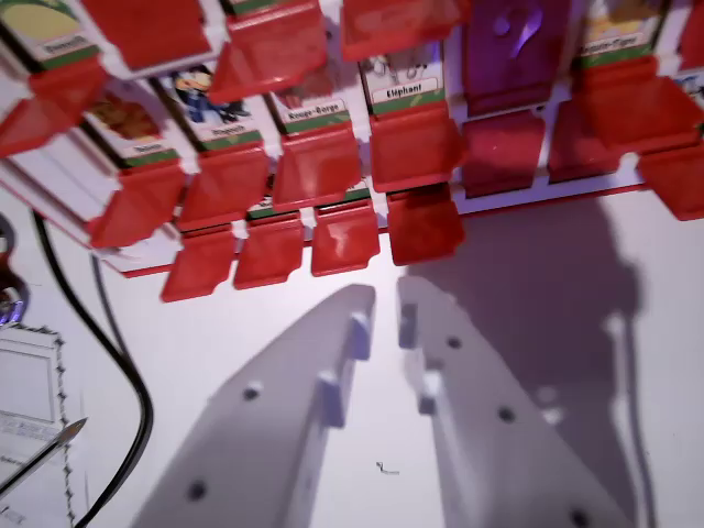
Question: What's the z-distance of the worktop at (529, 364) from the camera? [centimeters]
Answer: 17.6 cm, roughly.

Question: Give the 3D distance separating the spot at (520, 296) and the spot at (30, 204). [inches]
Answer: The distance is about 8.0 in.

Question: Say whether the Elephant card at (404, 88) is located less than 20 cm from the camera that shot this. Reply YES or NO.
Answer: YES

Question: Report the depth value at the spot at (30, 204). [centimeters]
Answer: Roughly 14.5 cm.

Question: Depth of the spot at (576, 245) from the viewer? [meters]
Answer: Somewhere near 0.165 m.

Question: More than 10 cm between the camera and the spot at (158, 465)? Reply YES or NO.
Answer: YES

